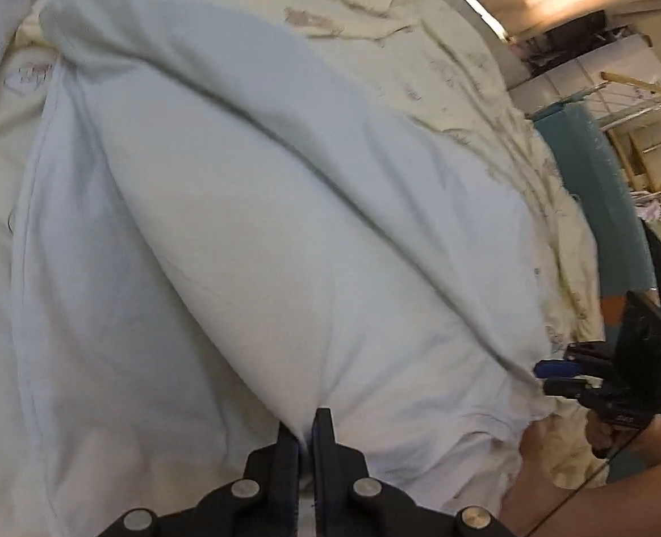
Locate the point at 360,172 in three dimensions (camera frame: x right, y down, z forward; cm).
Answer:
(1.9, -5.8, 20.4)

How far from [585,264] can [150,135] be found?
0.714 meters

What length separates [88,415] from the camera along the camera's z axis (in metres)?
0.105

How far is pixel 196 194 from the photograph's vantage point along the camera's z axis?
141 mm

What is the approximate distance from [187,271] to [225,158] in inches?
2.31

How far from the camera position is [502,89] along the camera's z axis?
58.2 cm

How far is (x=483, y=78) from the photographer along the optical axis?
1.795 ft

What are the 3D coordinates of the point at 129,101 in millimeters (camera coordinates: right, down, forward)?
(-97, -88, 140)

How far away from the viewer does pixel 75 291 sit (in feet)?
0.382

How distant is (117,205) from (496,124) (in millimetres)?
602

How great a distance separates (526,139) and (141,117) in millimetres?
661

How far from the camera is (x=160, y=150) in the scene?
0.460 ft

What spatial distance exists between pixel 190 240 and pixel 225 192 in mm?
28

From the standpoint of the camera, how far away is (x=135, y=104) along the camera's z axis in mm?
141

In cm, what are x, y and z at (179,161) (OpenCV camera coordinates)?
(-6.6, -5.0, 14.2)

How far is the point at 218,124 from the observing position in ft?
0.520

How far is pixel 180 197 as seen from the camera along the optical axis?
0.137 metres

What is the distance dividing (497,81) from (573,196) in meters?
0.280
